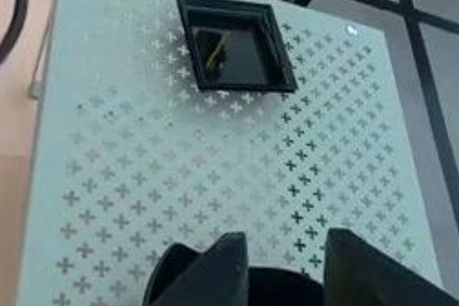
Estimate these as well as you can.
How far should the jaws open to grab the plate there? In centimetres, please. No need to be exact. Answer in a sentence. Answer: It's about 6 centimetres across.
